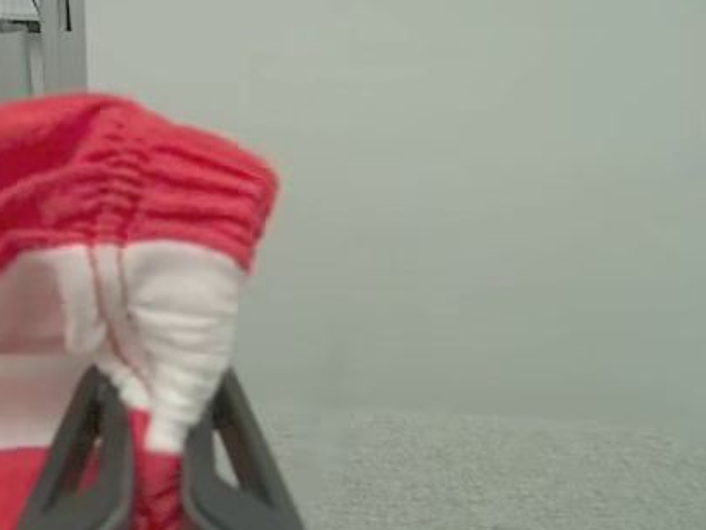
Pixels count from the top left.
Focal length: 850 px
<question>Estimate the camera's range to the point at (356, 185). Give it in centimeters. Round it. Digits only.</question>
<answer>61</answer>
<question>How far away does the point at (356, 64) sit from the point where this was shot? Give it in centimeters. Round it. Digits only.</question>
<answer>58</answer>
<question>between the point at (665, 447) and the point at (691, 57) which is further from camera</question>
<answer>point at (691, 57)</answer>
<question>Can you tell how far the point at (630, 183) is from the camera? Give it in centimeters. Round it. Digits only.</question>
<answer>63</answer>
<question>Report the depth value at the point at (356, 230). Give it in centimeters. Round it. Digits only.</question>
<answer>63</answer>
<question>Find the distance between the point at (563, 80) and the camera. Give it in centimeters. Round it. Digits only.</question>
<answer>59</answer>
